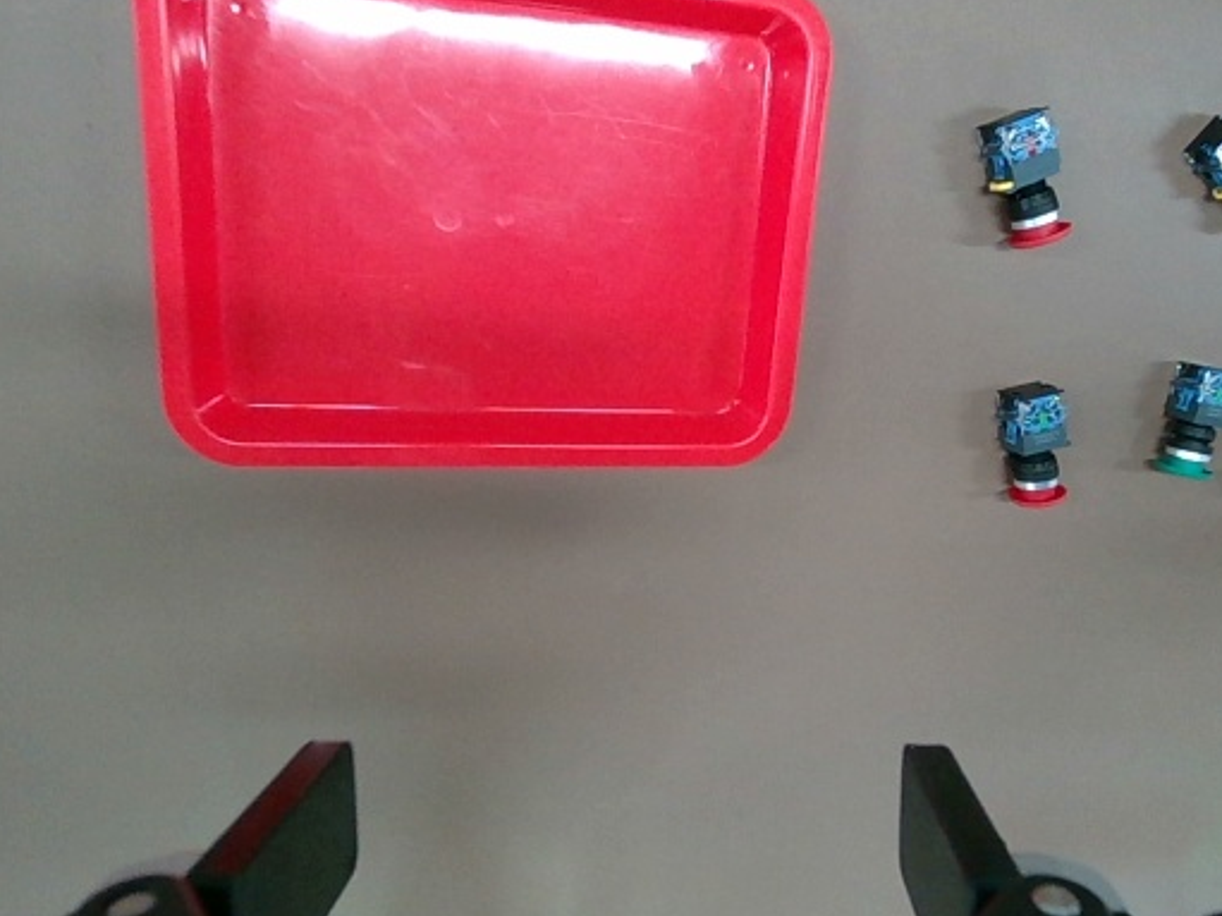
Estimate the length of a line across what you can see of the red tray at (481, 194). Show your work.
Physical size ≈ 33.1 cm
Opposite edges: (149, 185), (814, 185)
Apparent size = 814 − 149 = 665 px
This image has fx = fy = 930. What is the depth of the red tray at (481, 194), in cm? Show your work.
Depth = focal length × physical size / apparent size = 930 × 33.1 / 665 = 46.3 cm
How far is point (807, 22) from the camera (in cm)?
47.9
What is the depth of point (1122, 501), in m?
0.663
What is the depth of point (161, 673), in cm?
52.4
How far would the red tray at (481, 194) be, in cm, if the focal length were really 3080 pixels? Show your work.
Depth = focal length × physical size / apparent size = 3080 × 33.1 / 665 = 153.3 cm
